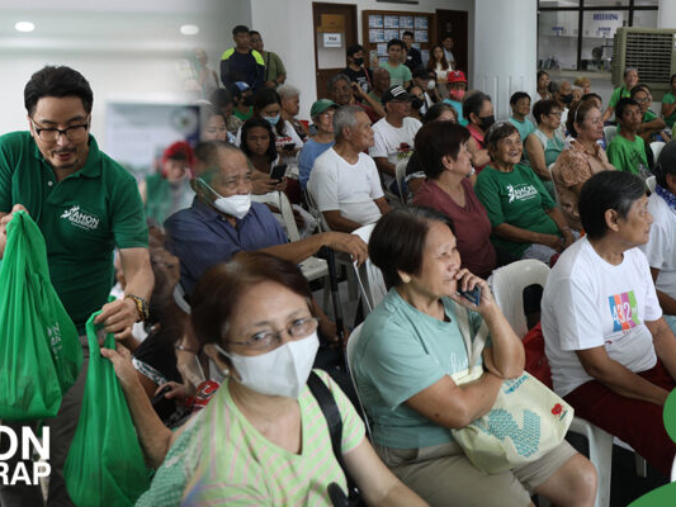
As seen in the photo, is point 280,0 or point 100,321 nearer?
point 100,321

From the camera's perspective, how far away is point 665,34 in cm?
810

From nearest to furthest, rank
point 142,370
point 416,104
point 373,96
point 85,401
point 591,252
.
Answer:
point 85,401 → point 142,370 → point 591,252 → point 416,104 → point 373,96

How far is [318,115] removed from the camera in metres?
4.19

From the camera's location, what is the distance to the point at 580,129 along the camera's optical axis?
149 inches

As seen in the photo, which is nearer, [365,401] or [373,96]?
[365,401]

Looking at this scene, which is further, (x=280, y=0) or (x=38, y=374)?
(x=280, y=0)

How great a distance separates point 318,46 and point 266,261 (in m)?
7.21

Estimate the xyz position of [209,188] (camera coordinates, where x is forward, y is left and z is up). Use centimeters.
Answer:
(188, 37, 19)

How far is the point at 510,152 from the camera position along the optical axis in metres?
3.04

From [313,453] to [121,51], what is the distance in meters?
0.76

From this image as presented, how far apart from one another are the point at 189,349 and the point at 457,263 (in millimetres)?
661

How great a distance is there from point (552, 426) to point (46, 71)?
50.9 inches

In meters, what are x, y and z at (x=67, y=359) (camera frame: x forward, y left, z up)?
(1.38, 0.57, -0.23)

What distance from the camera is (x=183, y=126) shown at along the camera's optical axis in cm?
122

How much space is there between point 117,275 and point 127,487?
0.52 metres

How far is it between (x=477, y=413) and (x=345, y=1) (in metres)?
7.55

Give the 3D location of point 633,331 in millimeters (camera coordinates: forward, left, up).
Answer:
(1921, -882, -233)

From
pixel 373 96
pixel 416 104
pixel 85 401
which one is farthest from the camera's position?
pixel 373 96

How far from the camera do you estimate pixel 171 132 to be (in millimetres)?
1190

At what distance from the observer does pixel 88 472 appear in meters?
1.19

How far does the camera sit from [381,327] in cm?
150

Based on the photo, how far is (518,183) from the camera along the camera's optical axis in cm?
310
